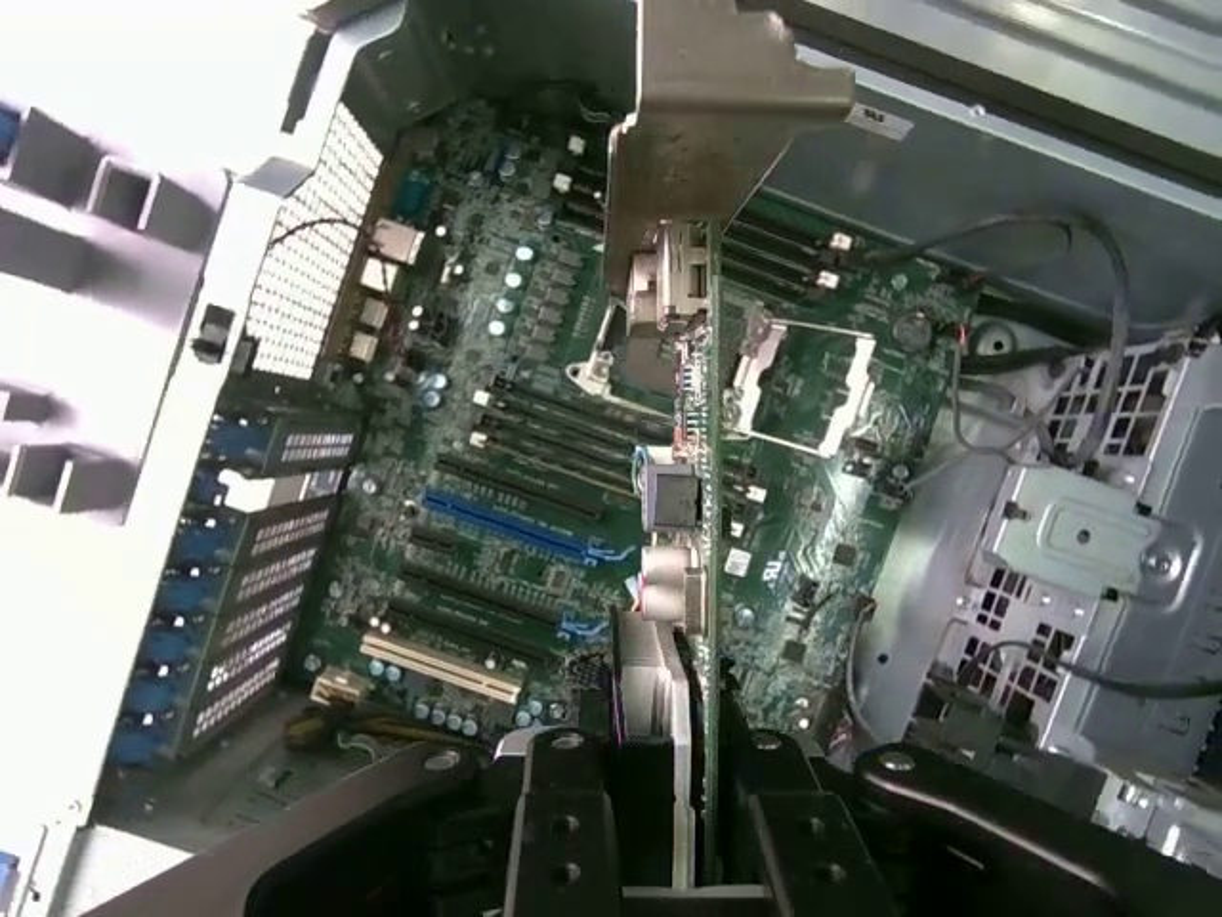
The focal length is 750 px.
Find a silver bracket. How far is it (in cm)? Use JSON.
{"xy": [728, 94], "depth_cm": 8.2}
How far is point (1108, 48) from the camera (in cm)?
24.3
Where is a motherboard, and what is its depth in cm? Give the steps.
Pixel: (516, 402)
Endpoints: (327, 361), (890, 543)
Apparent size = sqrt((890 - 327)^2 + (543 - 361)^2) = 592 px
True size ≈ 30.6 cm
Distance = focal length * true size / apparent size = 750 * 30.6 / 592 = 38.8 cm
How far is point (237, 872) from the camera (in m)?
0.08
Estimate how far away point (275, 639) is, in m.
0.37
